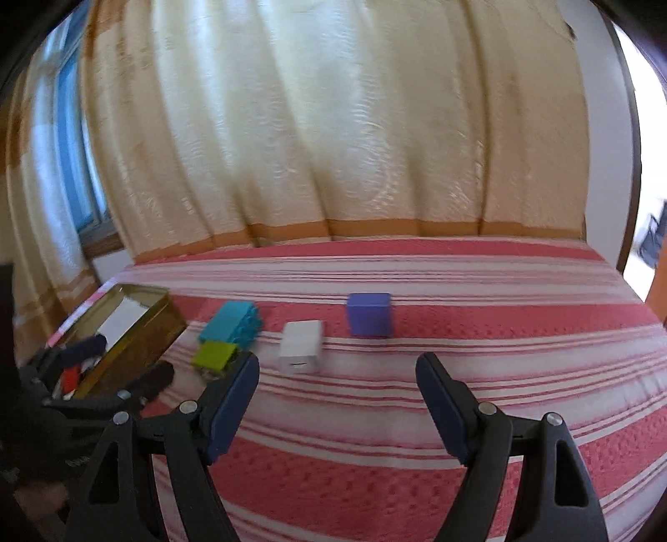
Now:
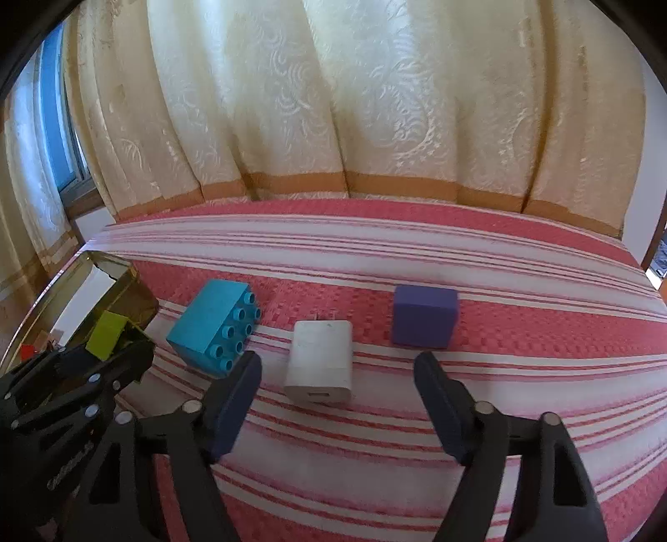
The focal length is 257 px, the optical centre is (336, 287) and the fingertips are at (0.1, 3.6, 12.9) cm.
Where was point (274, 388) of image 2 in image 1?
[274, 367]
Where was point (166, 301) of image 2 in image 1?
[191, 320]
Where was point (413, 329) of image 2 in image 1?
[363, 324]
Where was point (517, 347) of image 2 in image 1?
[450, 333]
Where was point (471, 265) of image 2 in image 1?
[420, 281]
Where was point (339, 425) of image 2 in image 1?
[324, 387]
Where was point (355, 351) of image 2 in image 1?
[326, 342]
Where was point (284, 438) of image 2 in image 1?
[287, 398]
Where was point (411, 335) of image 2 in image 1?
[363, 328]
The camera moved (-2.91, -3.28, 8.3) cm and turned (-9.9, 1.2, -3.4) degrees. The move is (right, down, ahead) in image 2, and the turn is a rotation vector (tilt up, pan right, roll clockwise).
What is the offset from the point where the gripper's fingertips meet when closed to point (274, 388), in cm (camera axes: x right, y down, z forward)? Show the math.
In image 1: (274, 367)
Lens distortion: small
Corrected for the turn = (274, 367) rotated by (9.9, -1.2, 3.4) degrees = (267, 317)
Parallax in y = 317 - 388 = -71 px
Pixels from centre = 317 - 287 = 30 px
Depth = (focal length × move down - pixels from centre × move ahead) / parallax = (257 × (-3.28) - 30 × 8.3) / (-71) = (-842.96 - 249) / (-71) = -1091.96 / (-71) = 15.4 cm
Right of the camera ≈ -4.0 cm
Down from the camera ≈ 6.6 cm
Offset = (right, down, depth) - fingertips = (-4.0, 6.6, 15.4) - (0.1, 3.6, 12.9) = (-4.1, 3.0, 2.5) cm
Between the fingers? no
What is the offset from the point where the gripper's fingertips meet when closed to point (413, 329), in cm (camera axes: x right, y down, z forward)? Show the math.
In image 1: (363, 324)
Lens distortion: small
Corrected for the turn = (363, 324) rotated by (9.9, -1.2, 3.4) degrees = (356, 281)
Parallax in x = 356 - 413 = -57 px
Pixels from centre = 356 - 336 = 20 px
Depth = (focal length × move right - pixels from centre × move ahead) / parallax = (257 × (-2.91) - 20 × 8.3) / (-57) = (-747.87 - 166) / (-57) = -913.87 / (-57) = 16.0 cm
Right of the camera ≈ 5.0 cm
Down from the camera ≈ 2.8 cm
Offset = (right, down, depth) - fingertips = (5.0, 2.8, 16.0) - (0.1, 3.6, 12.9) = (4.9, -0.8, 3.1) cm
Between the fingers? no
